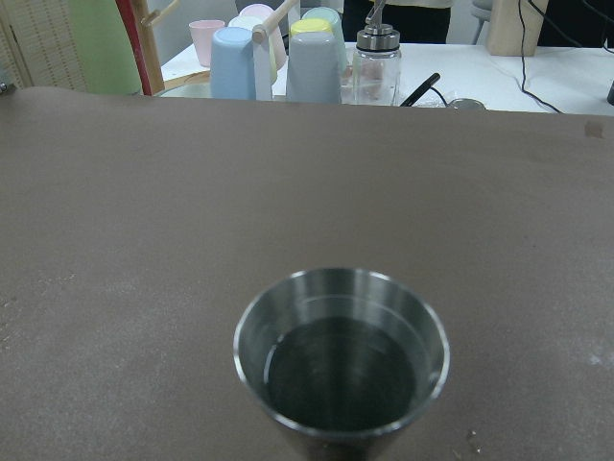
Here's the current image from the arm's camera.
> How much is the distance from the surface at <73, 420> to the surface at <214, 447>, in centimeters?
around 7.0 centimeters
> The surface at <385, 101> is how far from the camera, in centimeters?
around 55.7 centimeters
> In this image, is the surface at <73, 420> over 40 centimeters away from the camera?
no
